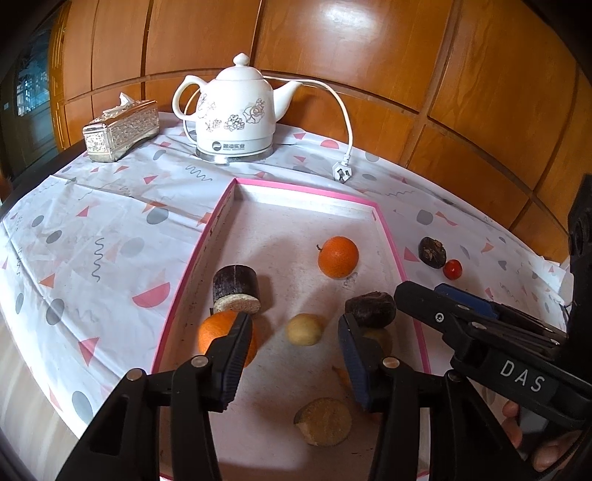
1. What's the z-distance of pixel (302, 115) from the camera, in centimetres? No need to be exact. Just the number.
42
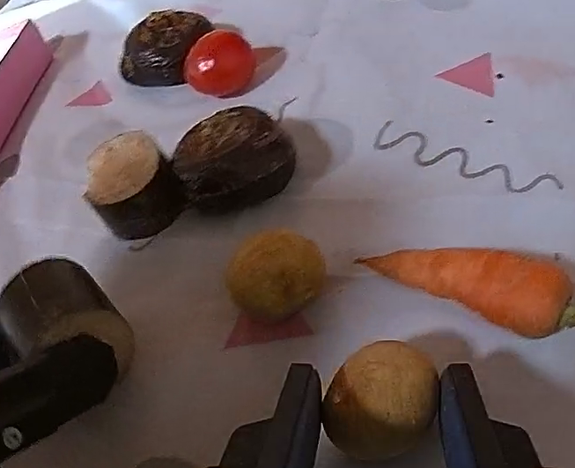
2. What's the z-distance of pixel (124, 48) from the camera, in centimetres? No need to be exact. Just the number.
24
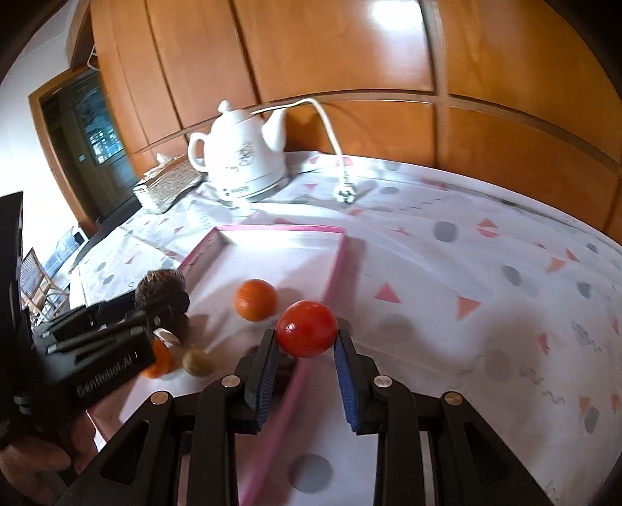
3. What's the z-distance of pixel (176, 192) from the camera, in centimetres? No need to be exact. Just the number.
53
